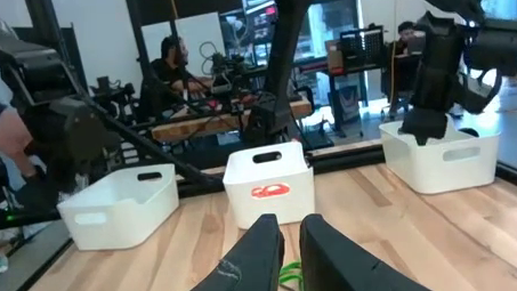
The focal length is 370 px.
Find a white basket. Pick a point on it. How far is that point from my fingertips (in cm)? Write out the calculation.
Where the fingertips would meet: pixel (296, 236), depth ≈ 10.9 cm
White basket: pixel (115, 212), depth ≈ 56.8 cm
Ahead = object depth - fingertip depth = 56.8 - 10.9 = 45.9 cm
Right of the fingertips ≈ -23.1 cm
Down from the fingertips ≈ 4.2 cm
Straight-line distance = √(ahead² + right² + down²) = √(45.9² + (-23.1)² + 4.2²) = 51.6 cm
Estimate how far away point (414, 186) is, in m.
0.602
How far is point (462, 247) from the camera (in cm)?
43.2
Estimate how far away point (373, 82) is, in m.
3.705
